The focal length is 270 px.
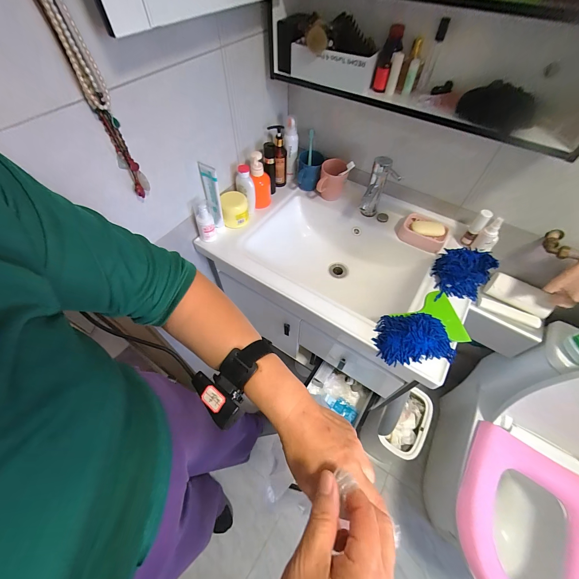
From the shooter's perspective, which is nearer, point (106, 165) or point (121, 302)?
point (121, 302)

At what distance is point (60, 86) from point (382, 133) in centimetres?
86.1

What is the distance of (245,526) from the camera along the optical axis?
1029 mm

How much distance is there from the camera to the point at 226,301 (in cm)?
34.1

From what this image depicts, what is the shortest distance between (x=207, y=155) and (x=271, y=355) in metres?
0.561

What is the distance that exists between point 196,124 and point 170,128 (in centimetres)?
6.0

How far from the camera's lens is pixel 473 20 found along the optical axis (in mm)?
479

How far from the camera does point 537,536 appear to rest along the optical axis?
820 mm

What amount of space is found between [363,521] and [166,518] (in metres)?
0.268

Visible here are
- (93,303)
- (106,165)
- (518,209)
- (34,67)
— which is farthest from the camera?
(518,209)

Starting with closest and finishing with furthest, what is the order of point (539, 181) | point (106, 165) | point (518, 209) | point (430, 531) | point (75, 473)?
point (75, 473) → point (106, 165) → point (539, 181) → point (518, 209) → point (430, 531)

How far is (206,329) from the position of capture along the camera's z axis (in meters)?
0.304

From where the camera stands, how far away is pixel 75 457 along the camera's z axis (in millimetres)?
174

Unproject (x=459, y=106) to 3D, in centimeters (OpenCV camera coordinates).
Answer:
(33.0, -35.5, 51.7)

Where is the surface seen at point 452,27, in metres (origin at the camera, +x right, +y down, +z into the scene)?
(0.299, -0.480, 0.489)

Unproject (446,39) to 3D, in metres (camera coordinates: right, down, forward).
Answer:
(0.295, -0.470, 0.502)

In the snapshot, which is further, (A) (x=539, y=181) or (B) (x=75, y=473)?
(A) (x=539, y=181)

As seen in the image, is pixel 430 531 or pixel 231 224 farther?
pixel 430 531

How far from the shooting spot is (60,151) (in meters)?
0.483

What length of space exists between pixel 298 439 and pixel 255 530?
108.9cm

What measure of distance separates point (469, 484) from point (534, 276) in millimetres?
640

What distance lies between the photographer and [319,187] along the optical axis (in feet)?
2.736

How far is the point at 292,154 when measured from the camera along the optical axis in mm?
865
